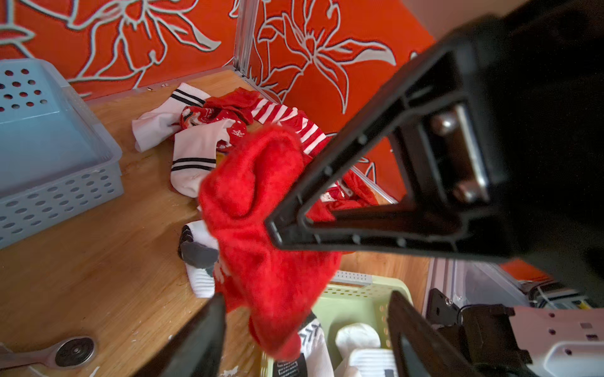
[INFO] viewer distance to the green basket at 347,304: 351 millimeters
[INFO] the green basket at 347,304 L-R distance from jaws: 69 millimeters to the right
[INFO] Gripper-view vertical move to the green basket at 347,304: down
